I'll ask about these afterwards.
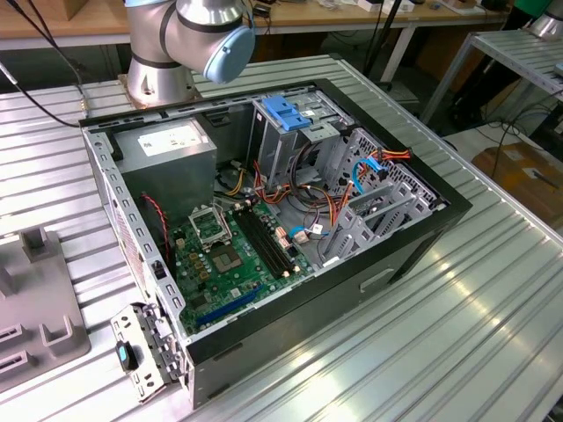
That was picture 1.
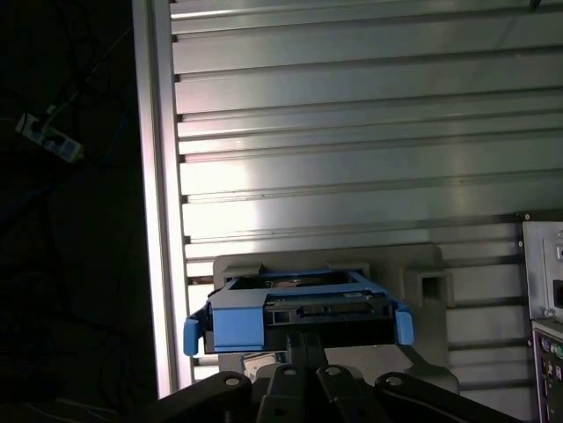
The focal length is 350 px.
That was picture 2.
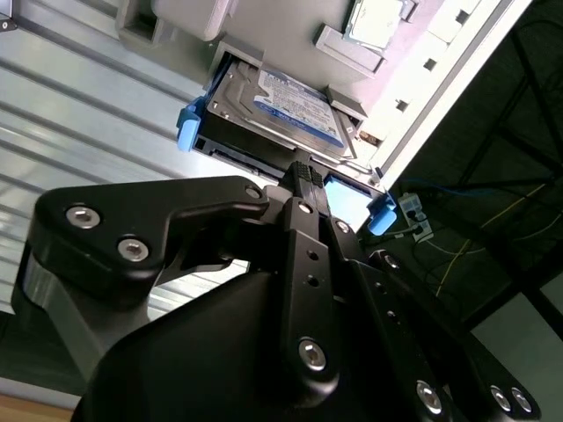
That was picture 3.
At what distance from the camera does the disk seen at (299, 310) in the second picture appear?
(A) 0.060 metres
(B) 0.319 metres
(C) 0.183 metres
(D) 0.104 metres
C

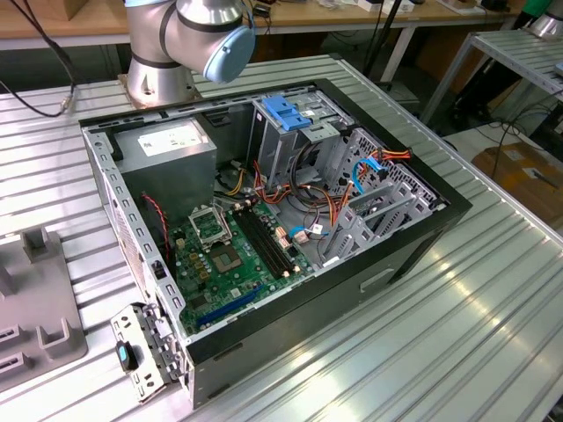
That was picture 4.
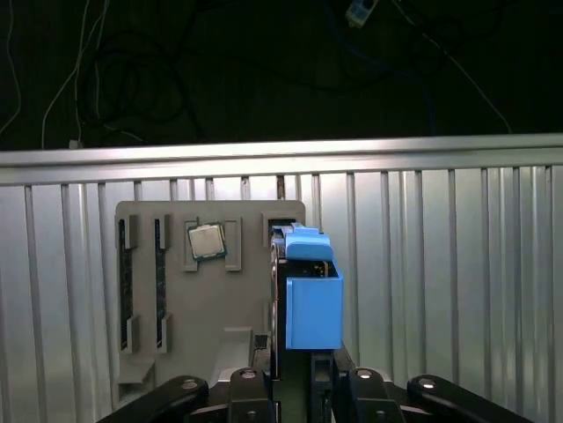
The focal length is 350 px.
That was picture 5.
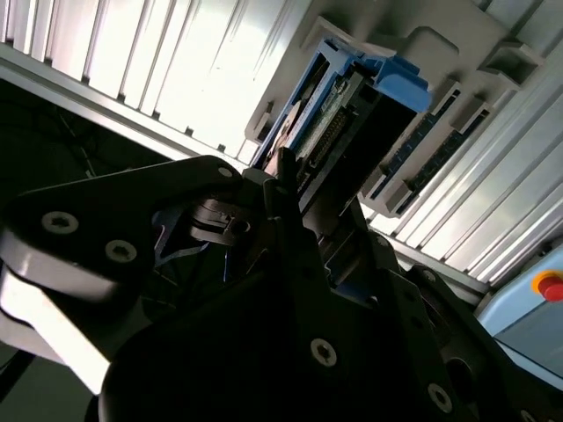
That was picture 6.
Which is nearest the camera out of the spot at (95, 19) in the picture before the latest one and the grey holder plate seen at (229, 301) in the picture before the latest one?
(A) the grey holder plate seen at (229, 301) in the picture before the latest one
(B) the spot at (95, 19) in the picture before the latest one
A

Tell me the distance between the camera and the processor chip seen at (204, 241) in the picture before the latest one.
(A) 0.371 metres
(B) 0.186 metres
A

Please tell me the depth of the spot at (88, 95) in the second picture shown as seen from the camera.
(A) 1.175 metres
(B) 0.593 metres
A

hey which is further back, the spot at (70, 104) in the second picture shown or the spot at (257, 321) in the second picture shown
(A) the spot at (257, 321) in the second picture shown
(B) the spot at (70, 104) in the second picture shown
B

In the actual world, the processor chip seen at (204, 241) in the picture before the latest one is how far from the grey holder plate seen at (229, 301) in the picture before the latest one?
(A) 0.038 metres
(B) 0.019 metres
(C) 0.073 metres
C

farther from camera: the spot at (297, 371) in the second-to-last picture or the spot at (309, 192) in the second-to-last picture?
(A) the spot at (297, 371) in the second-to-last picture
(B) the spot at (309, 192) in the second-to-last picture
B

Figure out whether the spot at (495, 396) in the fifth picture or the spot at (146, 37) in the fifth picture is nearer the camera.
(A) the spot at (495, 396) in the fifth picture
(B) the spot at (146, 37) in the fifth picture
A

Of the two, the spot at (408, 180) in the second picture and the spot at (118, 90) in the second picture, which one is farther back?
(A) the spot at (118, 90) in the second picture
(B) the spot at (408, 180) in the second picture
A

